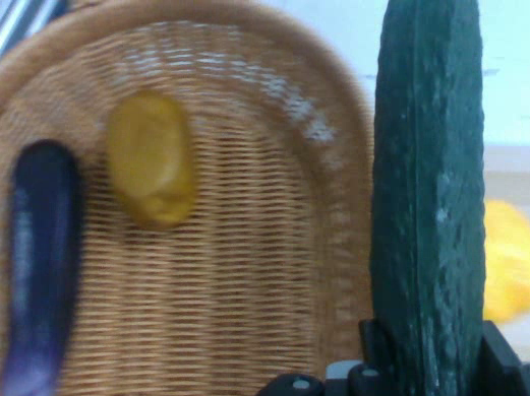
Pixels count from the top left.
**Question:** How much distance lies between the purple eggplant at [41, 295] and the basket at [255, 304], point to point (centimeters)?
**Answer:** Around 12.5 cm, point to point.

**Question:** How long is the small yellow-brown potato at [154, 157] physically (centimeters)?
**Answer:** Around 8.5 cm long.

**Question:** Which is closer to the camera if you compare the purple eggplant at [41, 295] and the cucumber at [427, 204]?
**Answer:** I'd say the cucumber.

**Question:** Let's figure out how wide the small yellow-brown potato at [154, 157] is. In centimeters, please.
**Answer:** 5.2 cm or so.

